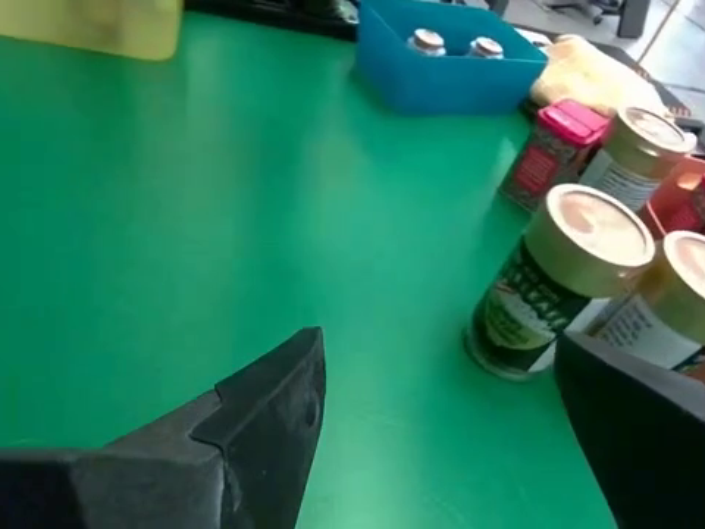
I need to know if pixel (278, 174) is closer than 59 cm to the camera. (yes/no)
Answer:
Yes.
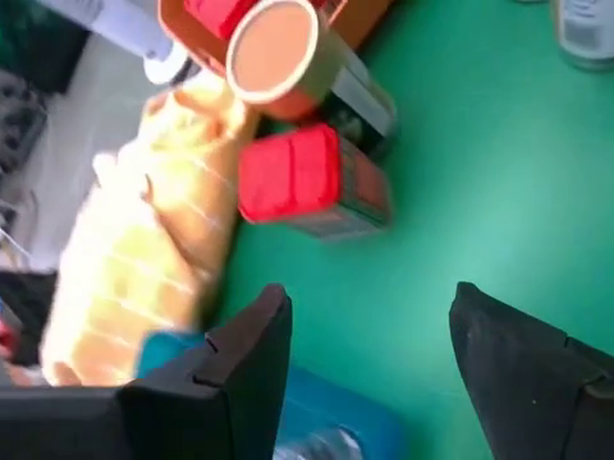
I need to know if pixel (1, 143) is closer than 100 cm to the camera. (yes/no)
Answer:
No.
